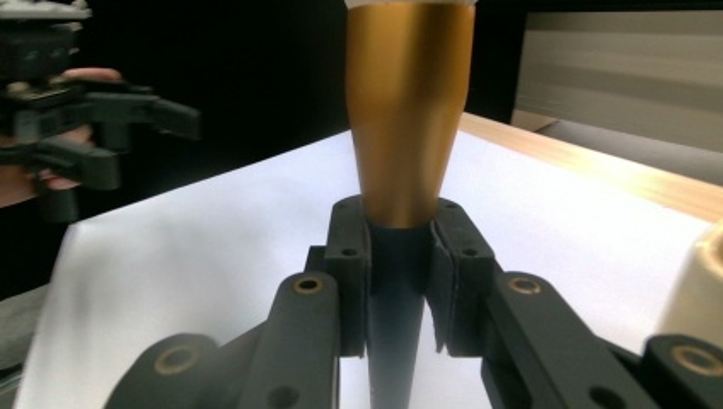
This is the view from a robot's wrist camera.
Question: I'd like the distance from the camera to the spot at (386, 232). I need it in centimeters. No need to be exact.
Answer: 9cm

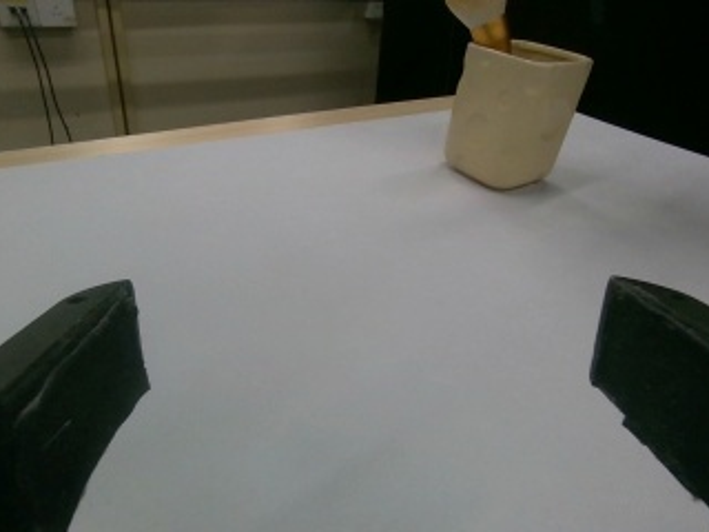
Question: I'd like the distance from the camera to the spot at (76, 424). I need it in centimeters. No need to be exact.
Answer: 7cm

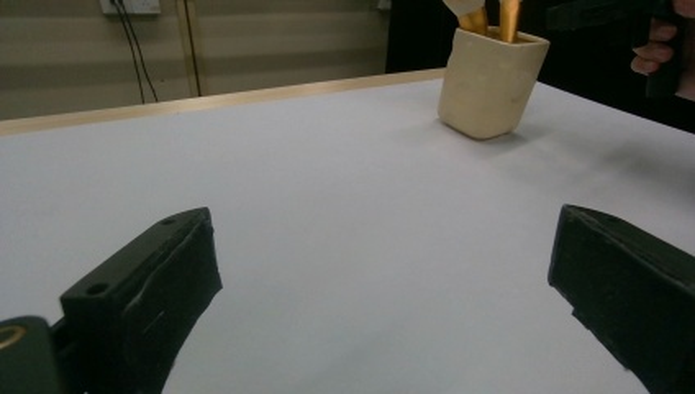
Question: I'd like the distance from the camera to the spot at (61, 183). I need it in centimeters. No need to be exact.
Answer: 28cm

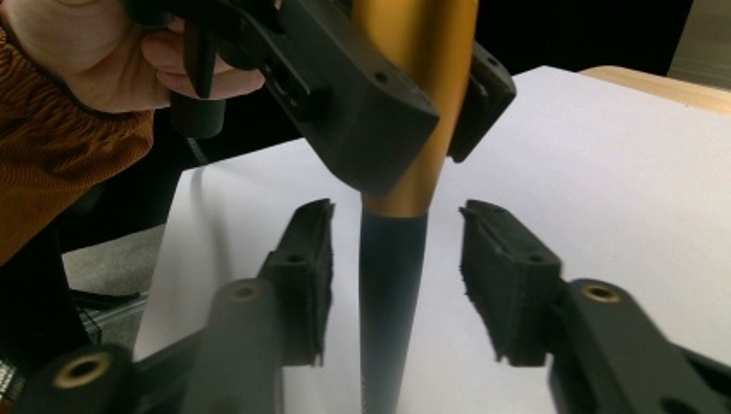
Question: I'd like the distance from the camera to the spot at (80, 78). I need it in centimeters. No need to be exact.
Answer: 15cm

